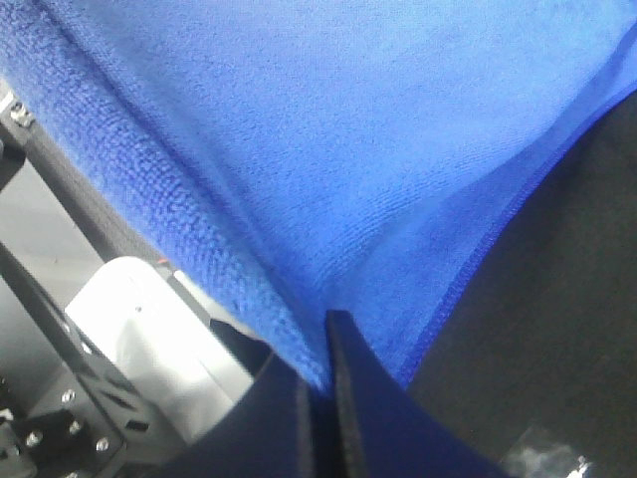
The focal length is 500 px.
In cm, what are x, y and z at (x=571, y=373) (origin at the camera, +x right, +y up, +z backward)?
(17.2, -10.3, -34.1)

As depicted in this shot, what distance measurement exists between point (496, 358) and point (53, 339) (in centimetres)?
41.2

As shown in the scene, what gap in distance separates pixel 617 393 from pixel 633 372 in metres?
0.017

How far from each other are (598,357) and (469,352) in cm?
8.3

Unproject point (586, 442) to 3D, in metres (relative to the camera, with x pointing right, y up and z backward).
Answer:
(0.177, -0.146, -0.332)

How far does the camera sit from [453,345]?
36.5 centimetres

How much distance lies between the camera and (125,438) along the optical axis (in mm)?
420

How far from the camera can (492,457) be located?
347 mm

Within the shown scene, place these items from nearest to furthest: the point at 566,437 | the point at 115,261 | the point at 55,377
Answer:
1. the point at 566,437
2. the point at 55,377
3. the point at 115,261

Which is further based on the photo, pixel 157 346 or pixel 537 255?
pixel 157 346

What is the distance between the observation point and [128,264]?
66.4 centimetres

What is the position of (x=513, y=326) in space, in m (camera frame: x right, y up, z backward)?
(0.138, -0.074, -0.356)

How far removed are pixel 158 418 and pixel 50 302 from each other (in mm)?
175

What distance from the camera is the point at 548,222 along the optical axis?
361 mm

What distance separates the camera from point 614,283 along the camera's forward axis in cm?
34.3

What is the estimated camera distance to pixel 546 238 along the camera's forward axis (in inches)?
14.15

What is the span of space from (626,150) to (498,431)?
21.6cm

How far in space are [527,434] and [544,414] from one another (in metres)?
0.018

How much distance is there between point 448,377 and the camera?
363 millimetres

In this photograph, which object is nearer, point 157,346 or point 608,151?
point 608,151

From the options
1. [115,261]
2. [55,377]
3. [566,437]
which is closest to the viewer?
[566,437]

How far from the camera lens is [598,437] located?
0.330 meters

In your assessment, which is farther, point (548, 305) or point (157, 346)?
point (157, 346)
